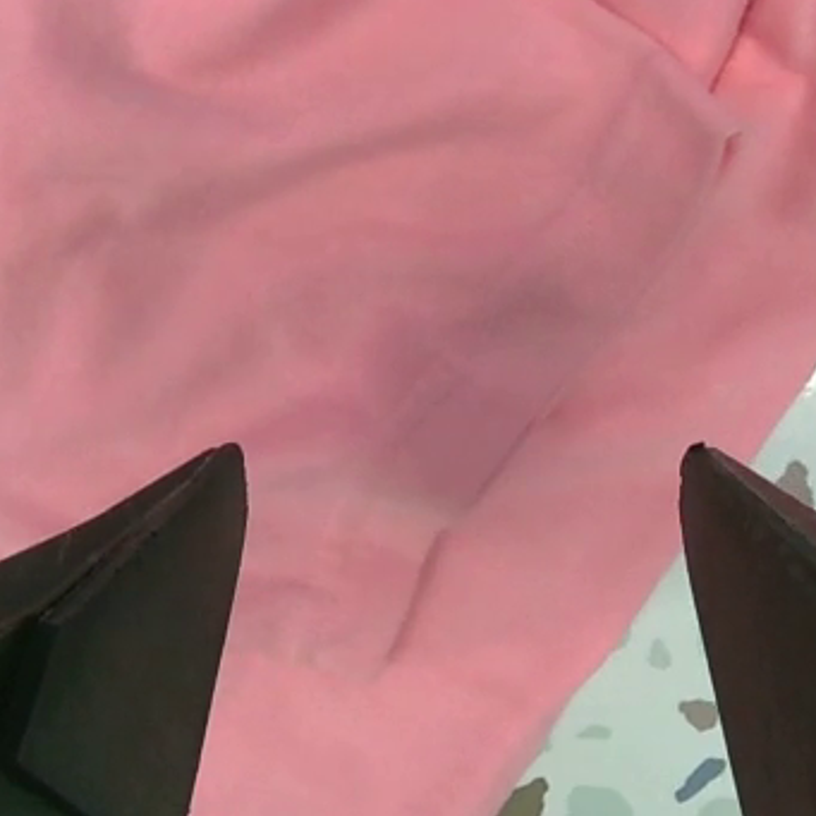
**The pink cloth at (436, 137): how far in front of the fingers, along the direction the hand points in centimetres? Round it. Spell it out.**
eight centimetres

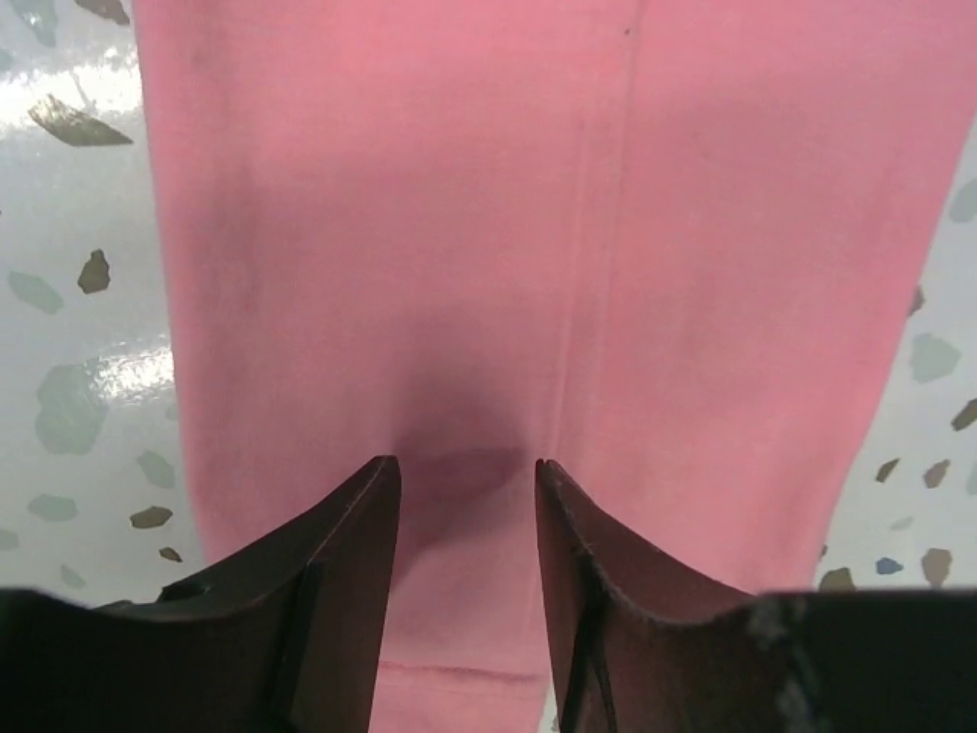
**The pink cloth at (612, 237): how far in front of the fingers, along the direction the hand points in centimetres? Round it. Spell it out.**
five centimetres

